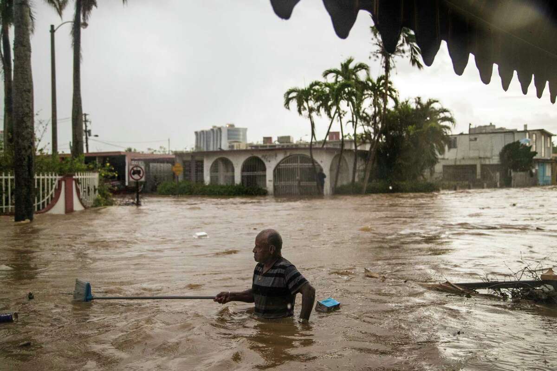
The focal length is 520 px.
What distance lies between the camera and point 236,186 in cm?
3478

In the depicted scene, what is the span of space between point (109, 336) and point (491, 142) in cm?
5024

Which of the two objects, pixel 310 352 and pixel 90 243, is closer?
pixel 310 352

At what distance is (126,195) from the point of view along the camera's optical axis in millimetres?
31953

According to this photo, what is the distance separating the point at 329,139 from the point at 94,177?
26.2m

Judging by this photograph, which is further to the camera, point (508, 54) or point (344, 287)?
point (344, 287)

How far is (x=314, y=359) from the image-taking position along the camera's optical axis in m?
3.94

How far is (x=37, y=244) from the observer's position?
1055 centimetres

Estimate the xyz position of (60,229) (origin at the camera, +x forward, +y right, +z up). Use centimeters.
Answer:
(1295, -544, -110)

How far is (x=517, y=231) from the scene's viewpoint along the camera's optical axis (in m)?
11.4

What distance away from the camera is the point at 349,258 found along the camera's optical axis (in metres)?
8.47

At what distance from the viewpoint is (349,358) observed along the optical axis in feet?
13.0

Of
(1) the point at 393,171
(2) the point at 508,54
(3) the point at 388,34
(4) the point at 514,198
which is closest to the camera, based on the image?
(3) the point at 388,34

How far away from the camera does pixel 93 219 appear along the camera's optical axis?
15.4 meters

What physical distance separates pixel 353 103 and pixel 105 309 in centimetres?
2613

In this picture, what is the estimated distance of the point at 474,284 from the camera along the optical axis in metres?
5.86

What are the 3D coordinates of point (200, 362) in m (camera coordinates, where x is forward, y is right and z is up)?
(3.92, -0.59, -1.34)

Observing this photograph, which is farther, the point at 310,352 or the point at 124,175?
the point at 124,175

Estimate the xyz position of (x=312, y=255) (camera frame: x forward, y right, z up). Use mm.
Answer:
(8875, 575, -1201)

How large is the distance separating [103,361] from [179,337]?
791 millimetres

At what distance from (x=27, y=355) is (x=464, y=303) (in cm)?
416

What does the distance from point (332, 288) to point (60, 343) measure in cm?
328

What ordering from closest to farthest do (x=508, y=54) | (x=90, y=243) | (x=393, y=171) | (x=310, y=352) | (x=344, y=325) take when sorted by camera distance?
1. (x=508, y=54)
2. (x=310, y=352)
3. (x=344, y=325)
4. (x=90, y=243)
5. (x=393, y=171)
